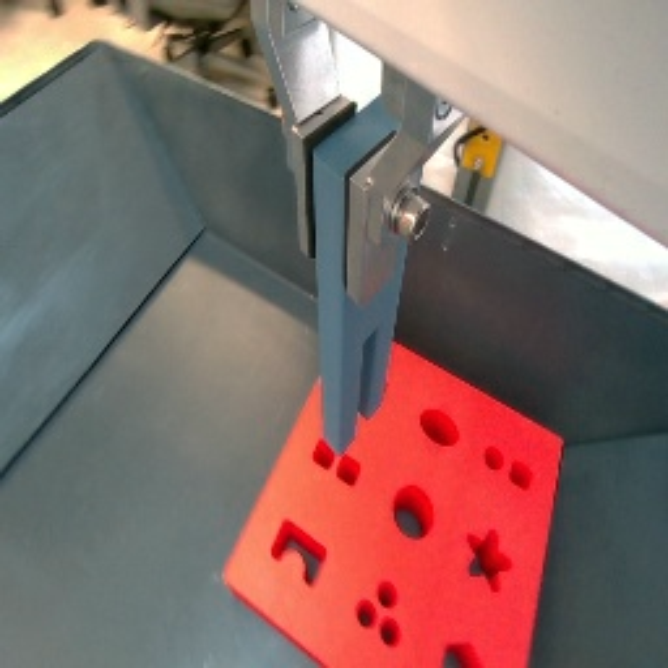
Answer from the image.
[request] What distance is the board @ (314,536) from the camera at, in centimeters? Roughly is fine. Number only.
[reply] 34
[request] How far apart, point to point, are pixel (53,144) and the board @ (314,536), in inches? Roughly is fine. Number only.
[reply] 17
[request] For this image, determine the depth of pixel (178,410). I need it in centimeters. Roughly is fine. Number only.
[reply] 45
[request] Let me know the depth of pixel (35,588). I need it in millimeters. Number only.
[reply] 368
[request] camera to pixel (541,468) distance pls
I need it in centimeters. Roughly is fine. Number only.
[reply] 37
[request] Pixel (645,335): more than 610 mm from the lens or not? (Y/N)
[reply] N
